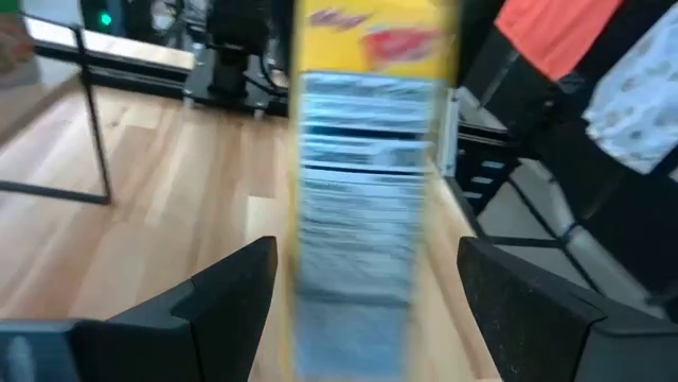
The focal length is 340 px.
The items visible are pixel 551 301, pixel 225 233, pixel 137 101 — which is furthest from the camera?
pixel 137 101

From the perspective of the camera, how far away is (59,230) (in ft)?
1.048

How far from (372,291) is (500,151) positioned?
0.714 metres

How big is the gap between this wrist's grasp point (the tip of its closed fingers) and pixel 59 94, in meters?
0.264

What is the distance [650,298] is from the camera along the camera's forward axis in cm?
191.9

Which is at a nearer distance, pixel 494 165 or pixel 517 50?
pixel 494 165

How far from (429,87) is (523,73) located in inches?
133.38

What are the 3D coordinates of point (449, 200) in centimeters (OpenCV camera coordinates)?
(17.3, 1.0, 54.7)

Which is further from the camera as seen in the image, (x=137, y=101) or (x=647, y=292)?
(x=647, y=292)

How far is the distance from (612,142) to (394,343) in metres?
2.790

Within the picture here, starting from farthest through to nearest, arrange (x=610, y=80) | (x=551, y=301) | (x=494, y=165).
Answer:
(x=610, y=80), (x=494, y=165), (x=551, y=301)

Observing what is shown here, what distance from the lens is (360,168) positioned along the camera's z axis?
10.1 centimetres

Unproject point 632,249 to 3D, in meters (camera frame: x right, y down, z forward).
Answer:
(1.750, 0.337, 2.036)

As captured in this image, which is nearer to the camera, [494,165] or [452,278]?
[452,278]

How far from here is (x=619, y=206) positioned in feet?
7.043

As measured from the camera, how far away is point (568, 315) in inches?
2.47

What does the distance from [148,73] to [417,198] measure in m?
0.581

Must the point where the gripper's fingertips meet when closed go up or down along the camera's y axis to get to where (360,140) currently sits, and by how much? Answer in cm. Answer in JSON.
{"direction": "up", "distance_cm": 3.4}

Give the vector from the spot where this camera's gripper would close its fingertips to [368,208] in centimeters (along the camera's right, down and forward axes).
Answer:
(-0.2, -1.5, -0.5)

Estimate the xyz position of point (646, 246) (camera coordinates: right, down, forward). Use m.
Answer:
(1.776, 0.308, 1.973)

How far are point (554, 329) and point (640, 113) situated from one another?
2.766 m

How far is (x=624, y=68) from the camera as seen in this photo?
7.469 feet

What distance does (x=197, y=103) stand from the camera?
1.763 ft

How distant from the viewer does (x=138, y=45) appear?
0.616 meters

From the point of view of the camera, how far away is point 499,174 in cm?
77.7

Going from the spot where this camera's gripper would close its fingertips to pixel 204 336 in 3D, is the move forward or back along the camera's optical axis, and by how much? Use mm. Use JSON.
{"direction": "back", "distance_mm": 49}

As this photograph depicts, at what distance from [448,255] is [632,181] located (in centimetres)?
233.2
